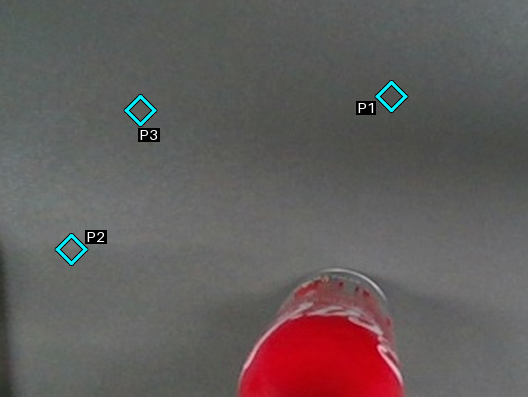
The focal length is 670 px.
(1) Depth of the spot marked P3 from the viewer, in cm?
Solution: It's roughly 31.8 cm from the lens.
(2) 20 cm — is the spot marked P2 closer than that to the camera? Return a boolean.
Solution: False
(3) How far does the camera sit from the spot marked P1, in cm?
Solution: The camera is 30.4 cm from the spot marked P1.
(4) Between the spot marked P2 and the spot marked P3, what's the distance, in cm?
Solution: Just about 7.2 cm.
